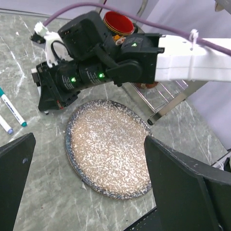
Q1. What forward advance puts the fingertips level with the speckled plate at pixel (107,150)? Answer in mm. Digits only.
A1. 159

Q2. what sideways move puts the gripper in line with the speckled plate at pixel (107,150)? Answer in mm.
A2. 30 right

